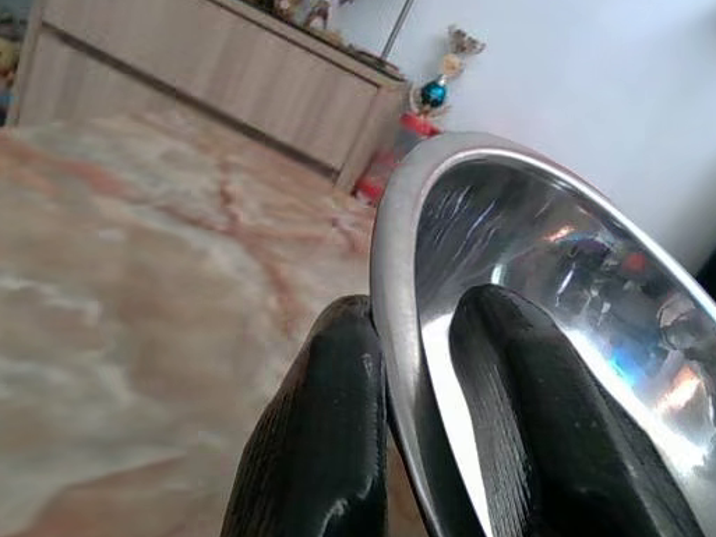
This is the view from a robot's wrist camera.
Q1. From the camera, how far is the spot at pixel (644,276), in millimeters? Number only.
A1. 183

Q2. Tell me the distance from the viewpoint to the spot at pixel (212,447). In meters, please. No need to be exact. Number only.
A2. 0.27

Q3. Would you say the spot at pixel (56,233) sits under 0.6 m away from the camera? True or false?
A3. true

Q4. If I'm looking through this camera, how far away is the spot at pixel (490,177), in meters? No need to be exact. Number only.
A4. 0.15

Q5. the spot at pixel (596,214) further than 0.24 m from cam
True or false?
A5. false

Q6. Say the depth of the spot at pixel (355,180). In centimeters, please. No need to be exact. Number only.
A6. 117

